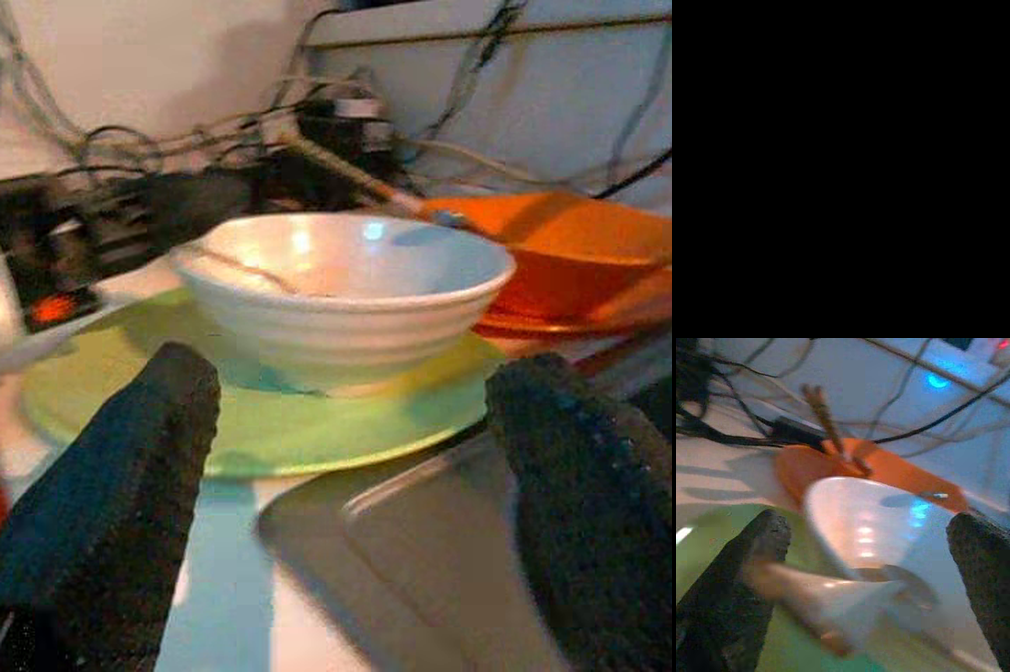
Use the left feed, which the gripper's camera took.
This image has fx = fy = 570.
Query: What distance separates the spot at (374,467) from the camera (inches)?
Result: 9
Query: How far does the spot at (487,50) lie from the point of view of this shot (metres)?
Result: 0.52
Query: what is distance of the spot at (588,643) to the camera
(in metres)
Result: 0.07
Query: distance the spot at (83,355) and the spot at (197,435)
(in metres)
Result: 0.24
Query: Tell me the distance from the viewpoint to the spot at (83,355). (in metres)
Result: 0.30
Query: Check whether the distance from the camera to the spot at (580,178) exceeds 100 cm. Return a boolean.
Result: false
